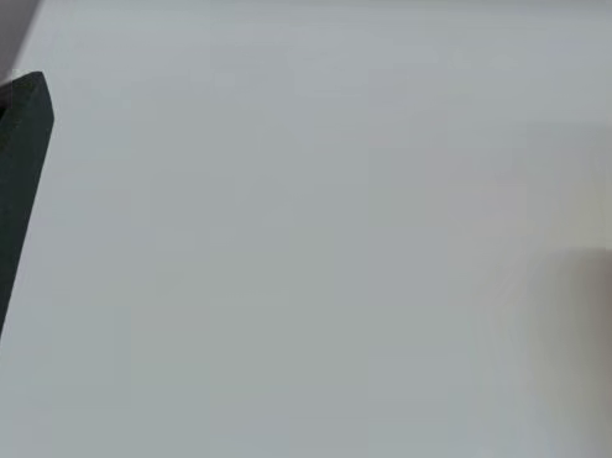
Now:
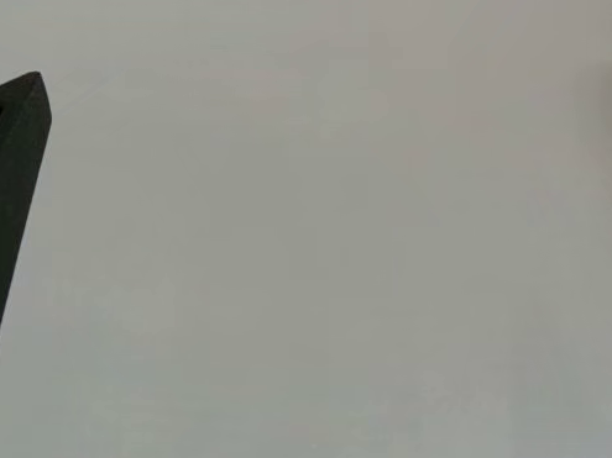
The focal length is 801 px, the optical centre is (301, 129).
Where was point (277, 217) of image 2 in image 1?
[264, 437]
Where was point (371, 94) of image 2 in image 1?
[345, 295]
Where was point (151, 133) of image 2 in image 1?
[155, 351]
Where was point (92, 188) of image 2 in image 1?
[107, 413]
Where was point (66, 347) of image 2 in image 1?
out of view
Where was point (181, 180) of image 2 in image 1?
[182, 401]
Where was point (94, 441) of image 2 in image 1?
out of view
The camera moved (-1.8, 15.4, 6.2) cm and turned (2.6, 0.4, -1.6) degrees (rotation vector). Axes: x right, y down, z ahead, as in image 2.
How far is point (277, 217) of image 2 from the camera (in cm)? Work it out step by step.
In image 1: (264, 437)
Lens distortion: small
Corrected for the turn = (264, 437) rotated by (-2.6, -0.4, 1.6) degrees = (248, 478)
Parallax in y = 478 − 217 = 261 px
Pixels from centre = 478 − 129 = 349 px
Depth = (focal length × move down − pixels from centre × move ahead) ÷ parallax = (801 × 15.4 − 349 × 6.2) ÷ 261 = (12335.4 − 2163.8) ÷ 261 = 10171.6 ÷ 261 = 39.0 cm
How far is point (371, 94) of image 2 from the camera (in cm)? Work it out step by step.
In image 1: (345, 295)
Lens distortion: small
Corrected for the turn = (345, 295) rotated by (-2.6, -0.4, 1.6) degrees = (335, 334)
Parallax in y = 334 − 94 = 240 px
Pixels from centre = 334 − 129 = 205 px
Depth = (focal length × move down − pixels from centre × move ahead) ÷ parallax = (801 × 15.4 − 205 × 6.2) ÷ 240 = (12335.4 − 1271) ÷ 240 = 11064.4 ÷ 240 = 46.1 cm
